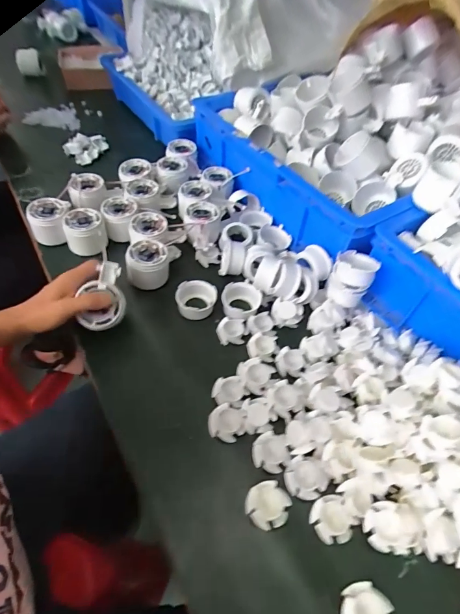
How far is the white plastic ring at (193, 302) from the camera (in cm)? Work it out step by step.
Opposite edges: (174, 299), (217, 299)
Actual size ≈ 6.0 cm
Apparent size = 217 - 174 = 43 px
Focal length ≈ 360 px
Distance = focal length × actual size / apparent size = 360 × 6.0 / 43 = 50.2 cm
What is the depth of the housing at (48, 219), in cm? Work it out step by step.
Opposite edges: (48, 197), (48, 246)
Actual size ≈ 7.6 cm
Apparent size = 246 - 197 = 49 px
Distance = focal length × actual size / apparent size = 360 × 7.6 / 49 = 55.8 cm
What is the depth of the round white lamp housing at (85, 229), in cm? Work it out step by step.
Opposite edges: (85, 208), (85, 257)
Actual size ≈ 7.5 cm
Apparent size = 257 - 208 = 49 px
Distance = focal length × actual size / apparent size = 360 × 7.5 / 49 = 55.1 cm
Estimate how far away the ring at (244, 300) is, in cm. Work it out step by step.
Opposite edges: (221, 300), (262, 300)
Actual size ≈ 5.8 cm
Apparent size = 262 - 221 = 41 px
Distance = focal length × actual size / apparent size = 360 × 5.8 / 41 = 50.9 cm
